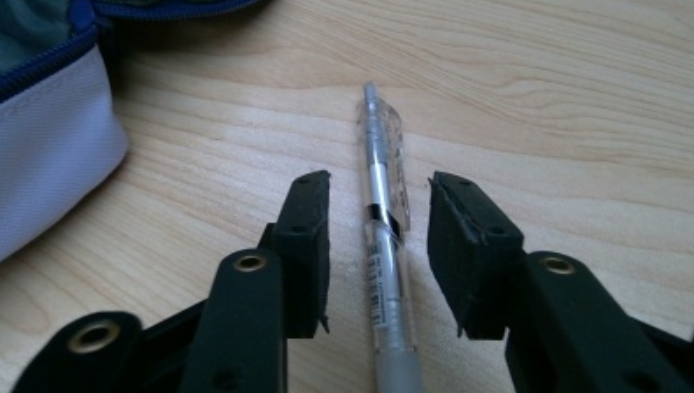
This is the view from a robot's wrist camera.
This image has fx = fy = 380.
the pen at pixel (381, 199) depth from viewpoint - 12.1 cm
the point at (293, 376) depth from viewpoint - 10.6 cm
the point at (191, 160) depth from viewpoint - 13.8 cm
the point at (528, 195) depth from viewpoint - 13.2 cm
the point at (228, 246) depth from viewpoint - 12.3 cm
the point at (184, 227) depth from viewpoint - 12.6 cm
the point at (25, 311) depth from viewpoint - 11.4 cm
